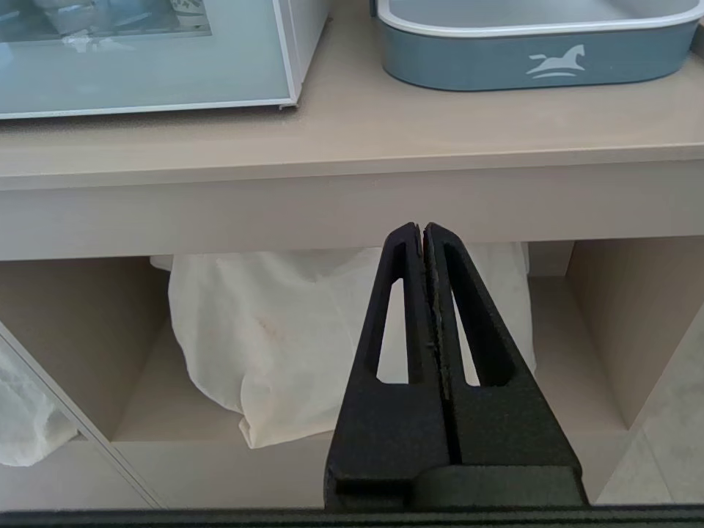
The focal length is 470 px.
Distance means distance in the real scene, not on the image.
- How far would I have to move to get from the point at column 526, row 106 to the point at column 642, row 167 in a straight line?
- Around 119 mm.
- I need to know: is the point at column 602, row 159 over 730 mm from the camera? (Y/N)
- N.
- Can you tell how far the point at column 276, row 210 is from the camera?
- Around 442 mm.
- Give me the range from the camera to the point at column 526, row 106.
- Around 445 mm.
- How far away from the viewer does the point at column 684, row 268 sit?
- Around 546 mm.
